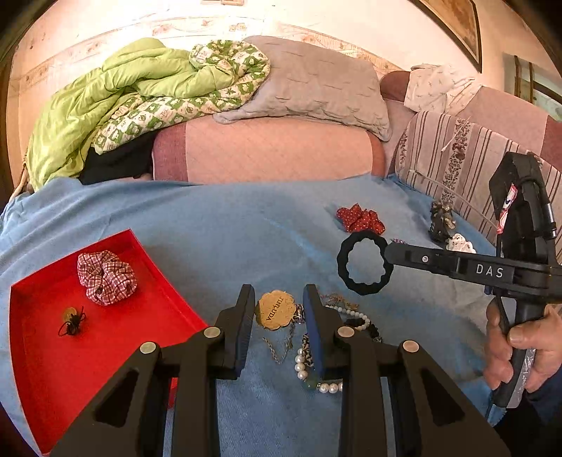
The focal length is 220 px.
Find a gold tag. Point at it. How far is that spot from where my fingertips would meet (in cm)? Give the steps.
Where the fingertips would meet: at (279, 291), depth ≈ 13.1 cm
Gold tag: at (272, 309), depth ≈ 11.5 cm
Ahead = object depth - fingertip depth = 11.5 - 13.1 = -1.6 cm
Right of the fingertips ≈ -0.4 cm
Down from the fingertips ≈ 0.7 cm
Total distance = √(ahead² + right² + down²) = √((-1.6)² + (-0.4)² + 0.7²) = 1.8 cm
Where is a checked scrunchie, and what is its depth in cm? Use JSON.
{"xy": [105, 278], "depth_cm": 18.8}
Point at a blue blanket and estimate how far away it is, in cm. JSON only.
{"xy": [218, 239], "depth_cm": 33.7}
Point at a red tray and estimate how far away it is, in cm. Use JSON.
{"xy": [169, 292], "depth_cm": 21.5}
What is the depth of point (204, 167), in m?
0.54
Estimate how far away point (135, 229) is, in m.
0.33
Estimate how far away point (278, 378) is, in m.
0.17
